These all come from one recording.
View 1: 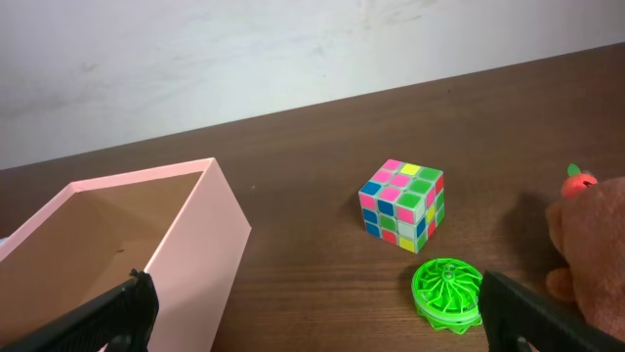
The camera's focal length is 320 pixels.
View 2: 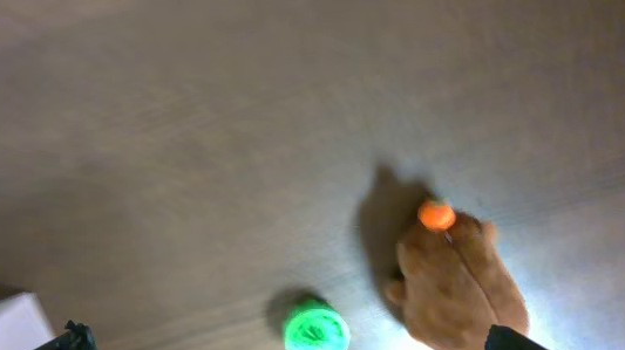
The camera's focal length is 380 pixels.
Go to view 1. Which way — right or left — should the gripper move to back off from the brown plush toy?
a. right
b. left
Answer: b
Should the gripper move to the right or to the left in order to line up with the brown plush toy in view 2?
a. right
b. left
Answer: a
